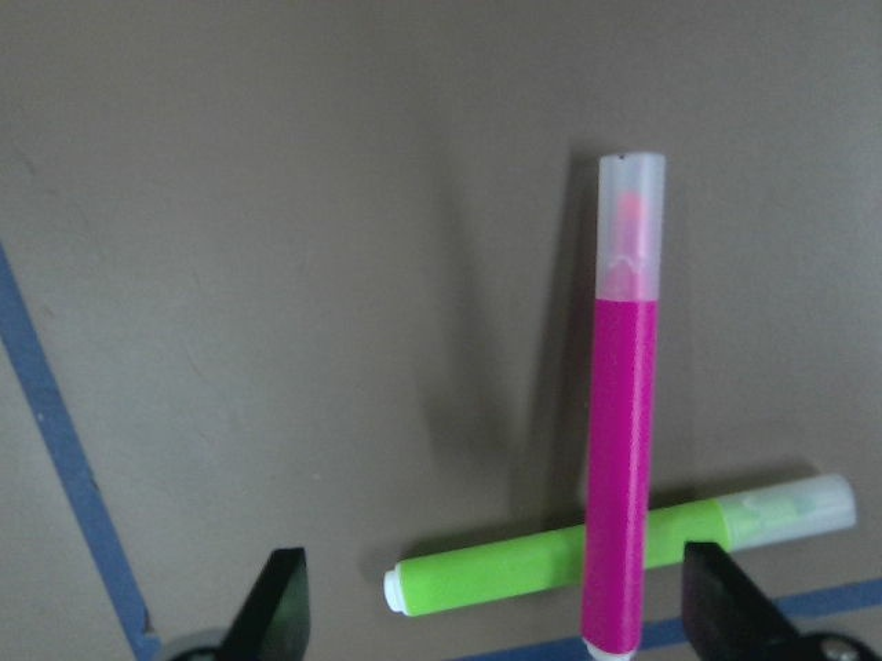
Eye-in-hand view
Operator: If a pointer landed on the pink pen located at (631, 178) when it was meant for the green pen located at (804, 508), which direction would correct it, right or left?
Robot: right
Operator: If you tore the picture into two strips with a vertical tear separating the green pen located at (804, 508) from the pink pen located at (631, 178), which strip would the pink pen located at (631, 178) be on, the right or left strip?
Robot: left
